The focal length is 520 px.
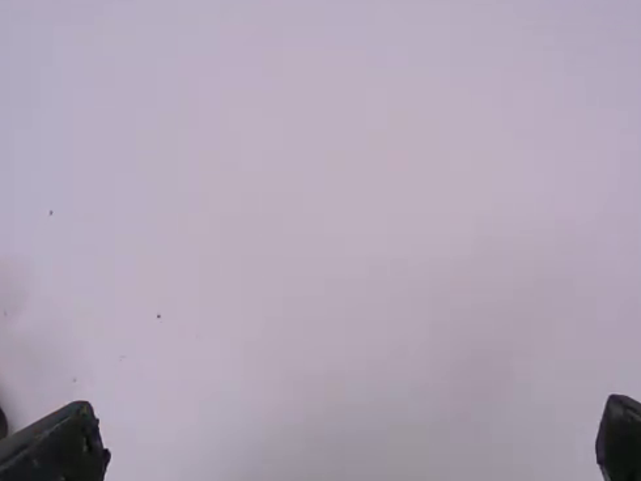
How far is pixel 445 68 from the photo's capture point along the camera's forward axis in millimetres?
266

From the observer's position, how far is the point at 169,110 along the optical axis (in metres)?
0.254

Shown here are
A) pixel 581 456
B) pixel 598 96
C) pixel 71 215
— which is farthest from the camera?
pixel 598 96

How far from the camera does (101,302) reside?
0.220 metres

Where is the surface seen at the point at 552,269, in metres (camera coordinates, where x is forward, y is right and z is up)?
(0.227, 0.105, -0.013)

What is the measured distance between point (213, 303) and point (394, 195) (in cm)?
9.5

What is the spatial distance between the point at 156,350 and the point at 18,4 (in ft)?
0.668

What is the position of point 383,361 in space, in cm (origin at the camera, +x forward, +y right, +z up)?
(21.1, 2.6, -5.0)

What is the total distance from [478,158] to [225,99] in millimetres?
128

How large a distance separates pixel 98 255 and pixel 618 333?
0.750 feet

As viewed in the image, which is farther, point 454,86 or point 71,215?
point 454,86

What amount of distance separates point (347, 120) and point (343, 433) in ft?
0.474

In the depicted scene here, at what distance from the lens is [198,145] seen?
247 millimetres

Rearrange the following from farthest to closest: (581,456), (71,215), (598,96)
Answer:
(598,96), (71,215), (581,456)

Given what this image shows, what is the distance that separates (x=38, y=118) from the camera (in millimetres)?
252

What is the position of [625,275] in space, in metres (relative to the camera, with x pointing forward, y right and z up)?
(0.226, 0.139, -0.016)

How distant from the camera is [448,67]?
0.873ft

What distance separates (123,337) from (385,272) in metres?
0.113

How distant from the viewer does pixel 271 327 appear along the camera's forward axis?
21.6cm

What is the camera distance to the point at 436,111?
25.6 cm

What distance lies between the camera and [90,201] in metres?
0.236

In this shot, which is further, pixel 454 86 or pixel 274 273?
pixel 454 86

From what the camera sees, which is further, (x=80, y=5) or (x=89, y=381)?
(x=80, y=5)
